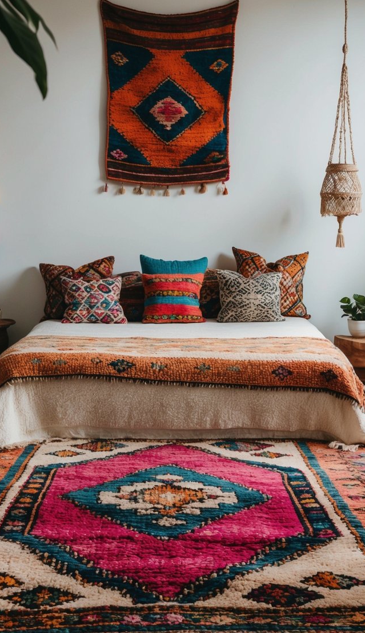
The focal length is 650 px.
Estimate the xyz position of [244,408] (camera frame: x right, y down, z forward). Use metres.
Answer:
(0.30, 0.46, 3.25)

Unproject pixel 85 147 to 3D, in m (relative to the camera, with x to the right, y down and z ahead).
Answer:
(-0.72, -1.26, 4.81)

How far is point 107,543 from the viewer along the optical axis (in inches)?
85.1

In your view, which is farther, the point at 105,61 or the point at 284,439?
the point at 105,61

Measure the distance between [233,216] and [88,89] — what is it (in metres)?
1.42

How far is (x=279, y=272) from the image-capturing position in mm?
4560

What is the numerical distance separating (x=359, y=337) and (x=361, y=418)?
54.3 inches

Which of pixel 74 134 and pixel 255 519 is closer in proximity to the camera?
pixel 255 519

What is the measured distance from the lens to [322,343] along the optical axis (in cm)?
365

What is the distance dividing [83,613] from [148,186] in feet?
11.7

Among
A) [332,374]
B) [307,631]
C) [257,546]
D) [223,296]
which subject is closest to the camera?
[307,631]

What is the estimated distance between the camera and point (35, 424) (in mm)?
3270

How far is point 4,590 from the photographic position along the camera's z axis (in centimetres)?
186

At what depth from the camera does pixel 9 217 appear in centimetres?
483

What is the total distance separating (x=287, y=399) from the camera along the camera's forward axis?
325cm

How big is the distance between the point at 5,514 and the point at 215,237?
297cm

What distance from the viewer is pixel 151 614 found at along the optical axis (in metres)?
1.76

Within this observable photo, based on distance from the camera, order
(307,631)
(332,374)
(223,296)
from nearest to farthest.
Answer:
1. (307,631)
2. (332,374)
3. (223,296)

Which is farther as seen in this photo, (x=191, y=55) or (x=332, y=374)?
(x=191, y=55)

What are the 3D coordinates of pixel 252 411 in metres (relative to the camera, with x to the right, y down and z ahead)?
(0.35, 0.47, 3.26)

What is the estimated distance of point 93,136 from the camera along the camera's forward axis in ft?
15.7

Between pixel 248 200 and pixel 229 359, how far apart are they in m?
1.93

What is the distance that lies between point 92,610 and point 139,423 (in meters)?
1.51
